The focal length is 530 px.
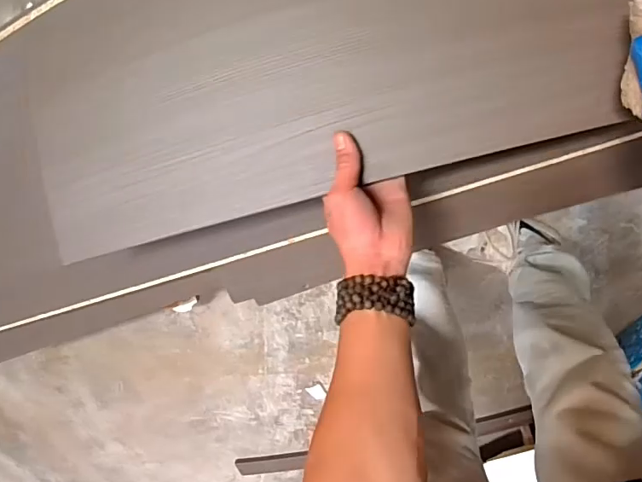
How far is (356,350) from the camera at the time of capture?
42.5 centimetres

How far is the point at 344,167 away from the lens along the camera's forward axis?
1.615 ft

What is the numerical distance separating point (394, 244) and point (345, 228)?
4.6 cm

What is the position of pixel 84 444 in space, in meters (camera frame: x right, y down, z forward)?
(-0.692, 0.568, 1.296)

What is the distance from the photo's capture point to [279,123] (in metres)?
0.512

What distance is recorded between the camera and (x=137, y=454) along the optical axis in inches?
51.77

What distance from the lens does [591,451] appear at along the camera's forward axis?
17.64 inches

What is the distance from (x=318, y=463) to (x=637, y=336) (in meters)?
0.920

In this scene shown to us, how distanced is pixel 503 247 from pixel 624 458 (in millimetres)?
482

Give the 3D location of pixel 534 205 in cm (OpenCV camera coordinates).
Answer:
(28.1, -4.6, 65.4)

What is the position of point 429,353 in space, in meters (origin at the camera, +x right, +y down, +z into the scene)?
(0.148, 0.159, 0.717)

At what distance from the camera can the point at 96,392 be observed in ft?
3.857

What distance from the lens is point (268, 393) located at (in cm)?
114.7

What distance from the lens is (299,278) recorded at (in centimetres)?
73.9

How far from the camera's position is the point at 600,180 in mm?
625
